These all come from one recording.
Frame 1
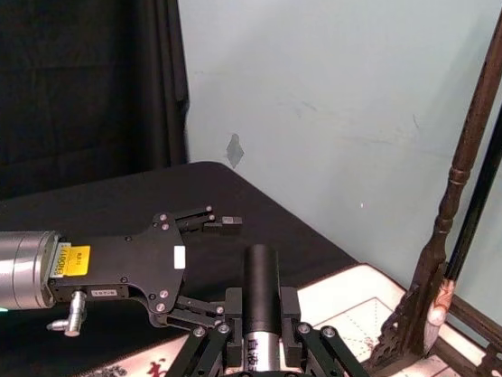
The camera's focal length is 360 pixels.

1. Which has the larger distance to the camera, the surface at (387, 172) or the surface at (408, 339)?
surface at (387, 172)
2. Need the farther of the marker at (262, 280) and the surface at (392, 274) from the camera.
surface at (392, 274)
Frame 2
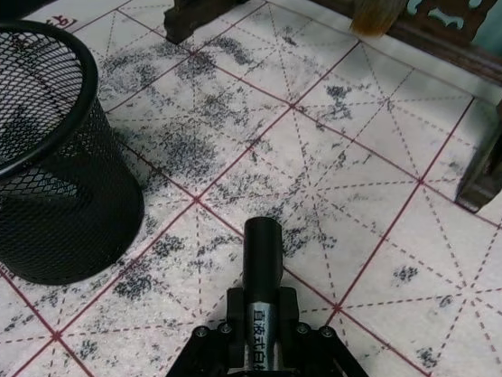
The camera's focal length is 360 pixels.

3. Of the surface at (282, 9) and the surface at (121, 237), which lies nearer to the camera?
surface at (121, 237)
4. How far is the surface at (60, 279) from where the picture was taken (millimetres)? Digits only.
177
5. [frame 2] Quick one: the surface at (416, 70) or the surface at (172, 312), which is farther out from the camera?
surface at (416, 70)
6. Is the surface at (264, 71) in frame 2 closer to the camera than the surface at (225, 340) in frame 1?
nope
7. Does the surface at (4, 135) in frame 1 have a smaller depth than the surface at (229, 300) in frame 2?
nope
